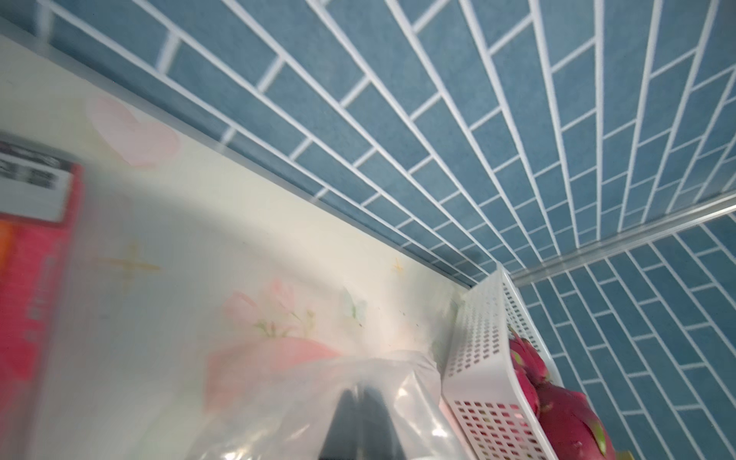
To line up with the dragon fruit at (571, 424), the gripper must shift right.
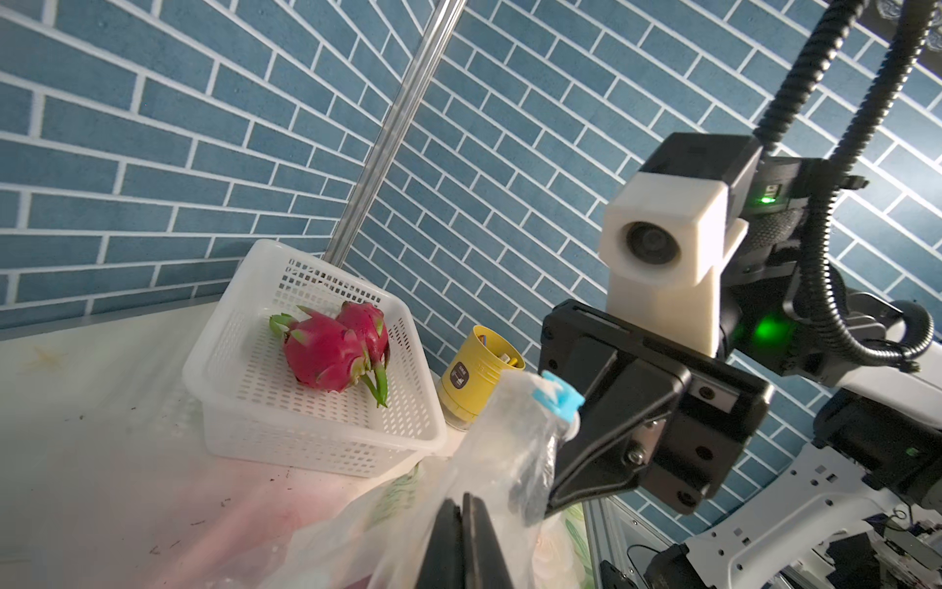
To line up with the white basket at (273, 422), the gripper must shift left.
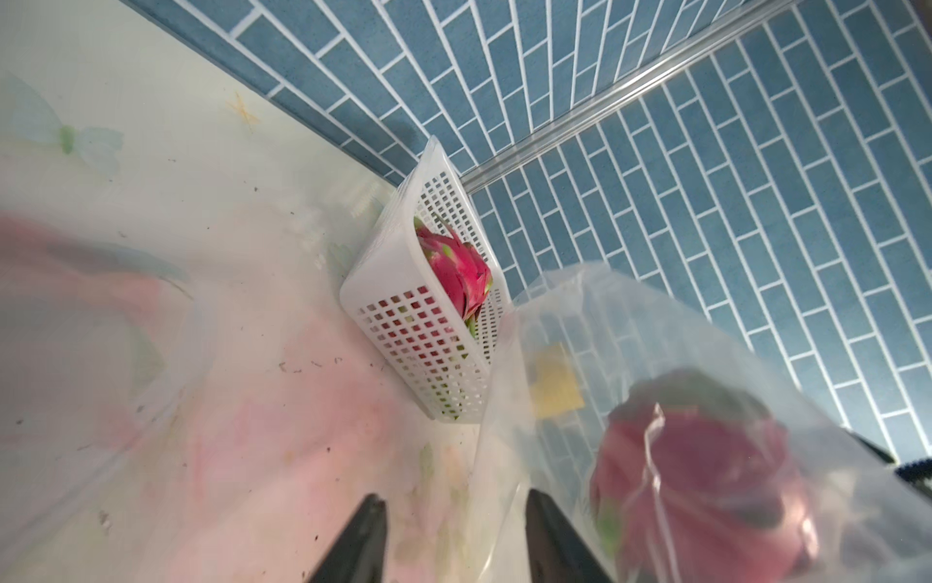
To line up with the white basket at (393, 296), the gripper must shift left.
